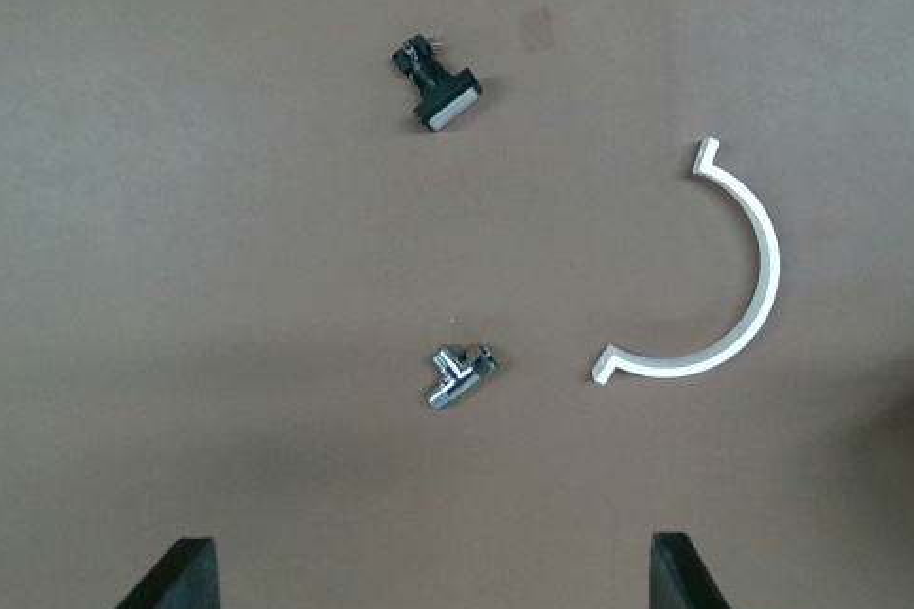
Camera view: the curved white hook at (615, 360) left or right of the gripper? right
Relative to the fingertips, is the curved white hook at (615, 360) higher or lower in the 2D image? higher
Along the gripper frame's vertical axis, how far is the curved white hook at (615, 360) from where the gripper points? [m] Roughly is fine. down: 0.03 metres
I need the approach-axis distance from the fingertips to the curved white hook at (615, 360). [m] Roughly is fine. 0.37 metres
